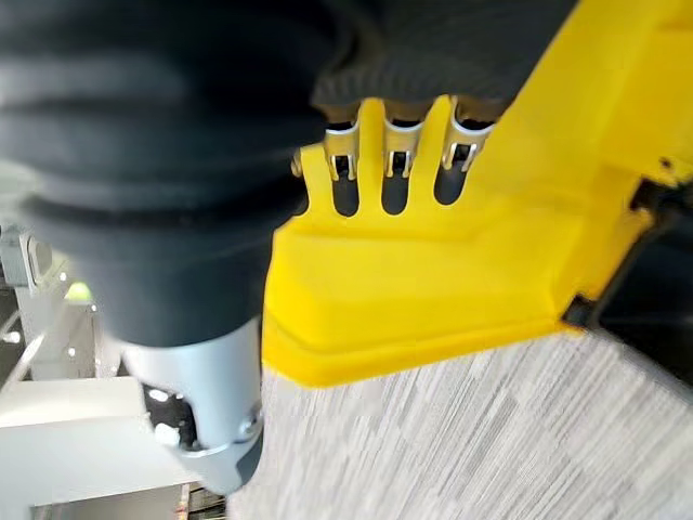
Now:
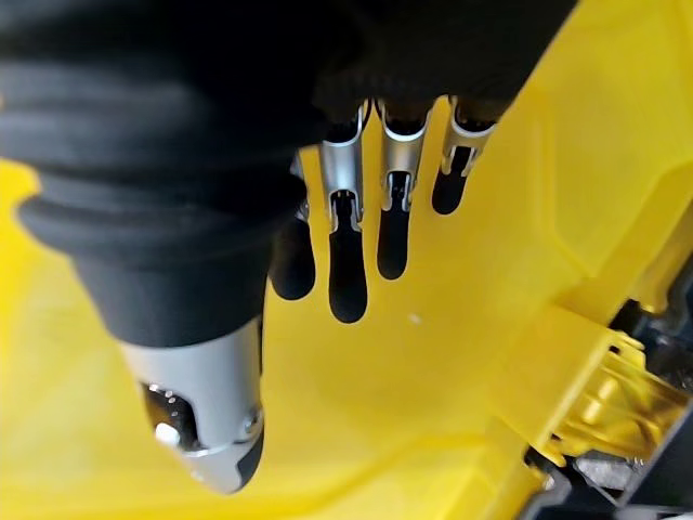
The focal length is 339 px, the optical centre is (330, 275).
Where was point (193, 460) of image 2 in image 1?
on the gripper
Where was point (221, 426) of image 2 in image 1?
on the gripper
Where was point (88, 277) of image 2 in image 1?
on the gripper
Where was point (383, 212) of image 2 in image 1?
on the gripper
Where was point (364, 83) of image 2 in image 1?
on the gripper
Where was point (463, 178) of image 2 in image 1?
on the gripper
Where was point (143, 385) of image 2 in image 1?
on the gripper
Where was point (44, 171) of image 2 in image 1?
on the gripper
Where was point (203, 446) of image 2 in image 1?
on the gripper
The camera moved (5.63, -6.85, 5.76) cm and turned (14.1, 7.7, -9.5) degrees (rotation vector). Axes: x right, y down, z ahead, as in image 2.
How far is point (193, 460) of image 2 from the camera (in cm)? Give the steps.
In image 1: it moves with the camera, so can't triangulate
Estimated depth ≈ 8.1 cm
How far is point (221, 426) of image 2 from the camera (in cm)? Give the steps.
In image 1: it moves with the camera, so can't triangulate
Estimated depth ≈ 7.7 cm
